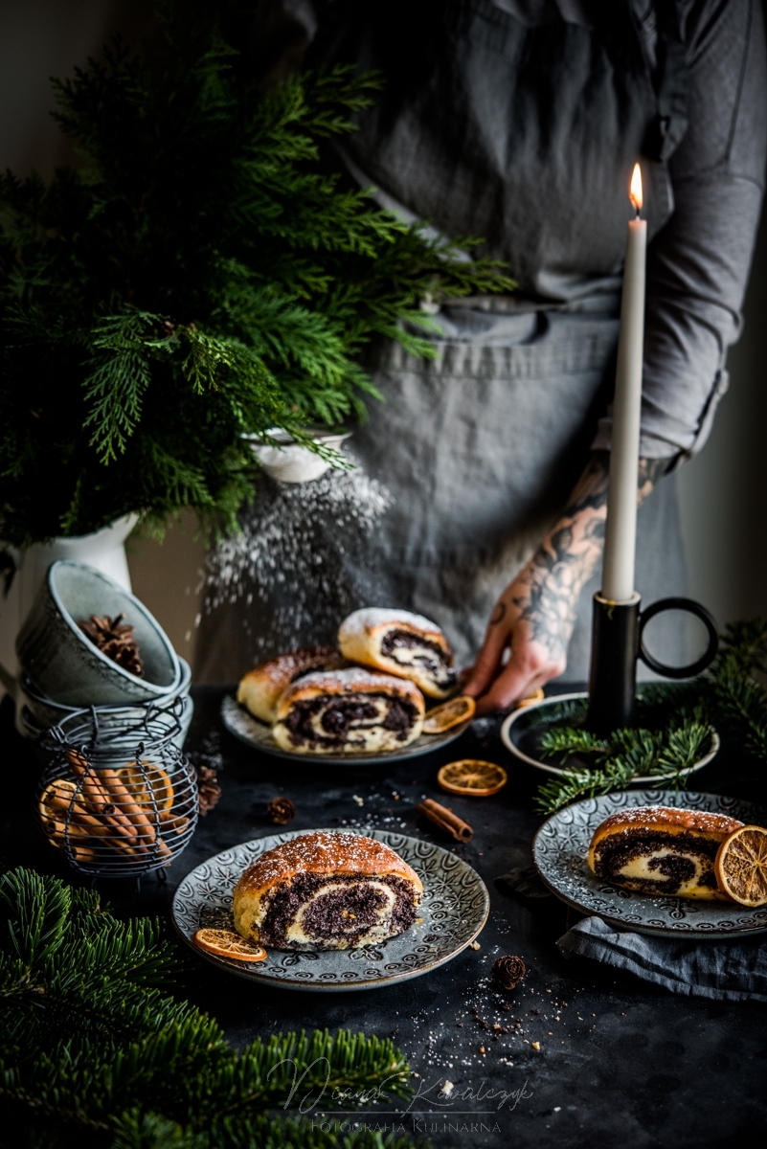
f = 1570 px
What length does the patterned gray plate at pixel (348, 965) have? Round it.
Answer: 0.20 m or so.
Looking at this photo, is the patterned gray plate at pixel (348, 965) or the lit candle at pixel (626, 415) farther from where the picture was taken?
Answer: Looks like the lit candle.
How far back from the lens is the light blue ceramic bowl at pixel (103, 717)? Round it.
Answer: Depth: 1.14 m.
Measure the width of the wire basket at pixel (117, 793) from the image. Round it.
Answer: I'd put it at 0.11 m.
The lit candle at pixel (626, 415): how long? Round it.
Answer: Approximately 0.32 m.
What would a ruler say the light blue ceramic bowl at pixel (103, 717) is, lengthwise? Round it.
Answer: I'd guess 0.13 m.
